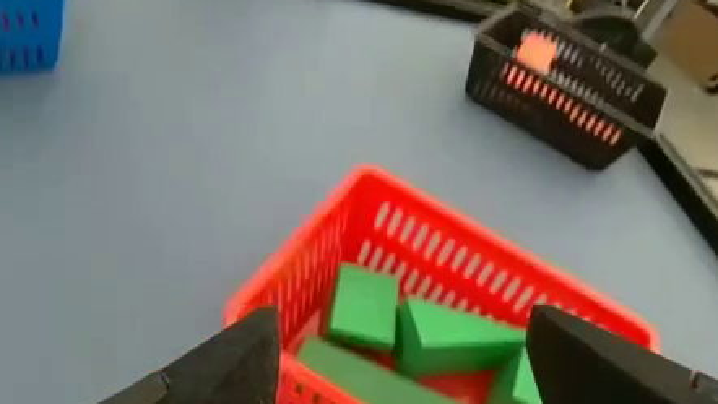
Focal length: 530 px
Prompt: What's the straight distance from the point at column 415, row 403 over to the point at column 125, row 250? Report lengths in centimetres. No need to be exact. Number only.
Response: 15

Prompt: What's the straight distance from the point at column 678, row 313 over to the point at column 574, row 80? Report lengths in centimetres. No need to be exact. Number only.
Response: 24

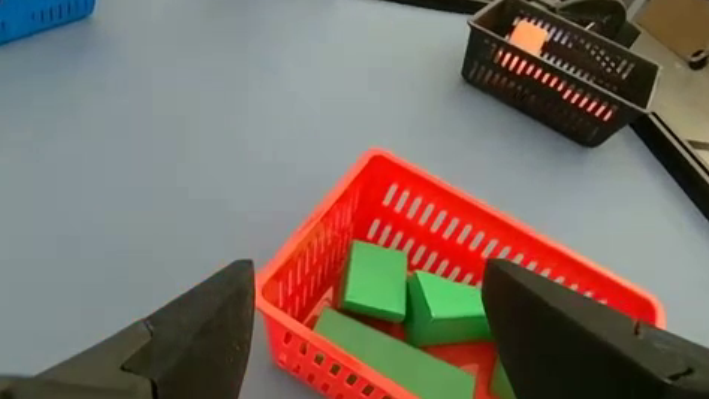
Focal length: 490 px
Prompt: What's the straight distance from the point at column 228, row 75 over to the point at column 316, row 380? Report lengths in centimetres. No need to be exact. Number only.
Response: 24

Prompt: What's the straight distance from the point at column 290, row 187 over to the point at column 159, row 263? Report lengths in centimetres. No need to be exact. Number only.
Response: 9

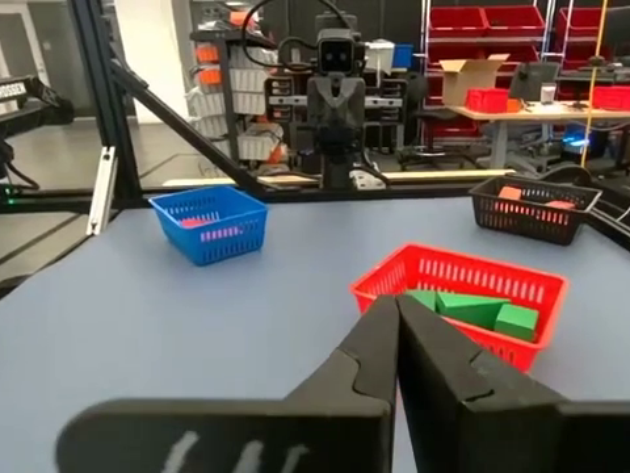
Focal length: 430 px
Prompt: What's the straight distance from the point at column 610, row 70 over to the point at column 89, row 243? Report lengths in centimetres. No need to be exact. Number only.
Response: 360

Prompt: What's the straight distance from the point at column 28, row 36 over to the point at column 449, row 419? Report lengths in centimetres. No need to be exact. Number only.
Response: 503

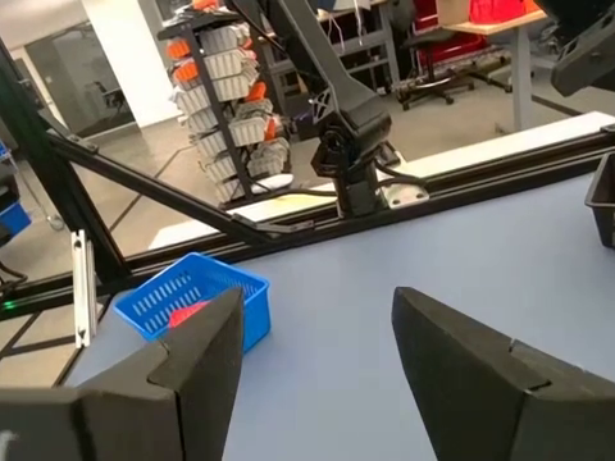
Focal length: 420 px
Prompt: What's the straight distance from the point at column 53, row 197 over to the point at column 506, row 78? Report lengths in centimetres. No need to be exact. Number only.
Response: 377

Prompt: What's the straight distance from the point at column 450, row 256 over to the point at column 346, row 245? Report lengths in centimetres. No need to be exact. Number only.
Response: 13

